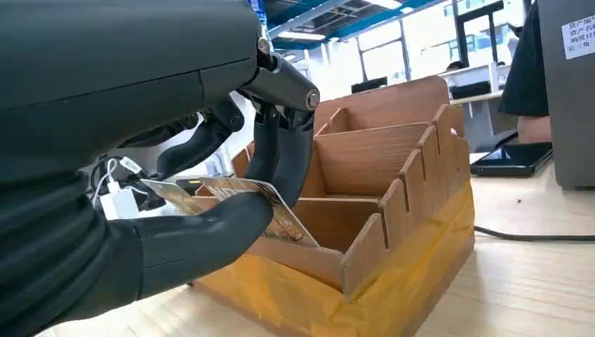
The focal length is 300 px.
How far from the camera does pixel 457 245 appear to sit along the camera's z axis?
0.200 meters

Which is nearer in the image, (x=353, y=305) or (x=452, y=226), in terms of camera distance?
(x=353, y=305)

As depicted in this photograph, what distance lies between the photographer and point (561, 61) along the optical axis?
25.3 cm

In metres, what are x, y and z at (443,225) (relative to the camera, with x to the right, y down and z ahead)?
(0.085, 0.032, 0.184)

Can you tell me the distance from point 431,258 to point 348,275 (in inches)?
2.97

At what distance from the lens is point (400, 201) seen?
0.151 m

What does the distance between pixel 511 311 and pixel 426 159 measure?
0.314ft

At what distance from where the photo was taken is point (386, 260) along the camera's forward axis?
0.477ft

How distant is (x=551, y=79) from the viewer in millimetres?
261

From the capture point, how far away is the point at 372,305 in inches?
5.45

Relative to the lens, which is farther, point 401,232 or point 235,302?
point 235,302

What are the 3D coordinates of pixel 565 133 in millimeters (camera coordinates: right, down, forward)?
(235, -36, 270)

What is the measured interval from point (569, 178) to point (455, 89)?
7.022 ft

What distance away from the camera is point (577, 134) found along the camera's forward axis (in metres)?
0.265

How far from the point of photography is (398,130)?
0.188 meters

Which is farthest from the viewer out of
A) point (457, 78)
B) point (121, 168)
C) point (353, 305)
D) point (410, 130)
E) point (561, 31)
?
point (457, 78)

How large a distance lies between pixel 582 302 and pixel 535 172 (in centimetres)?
24.3
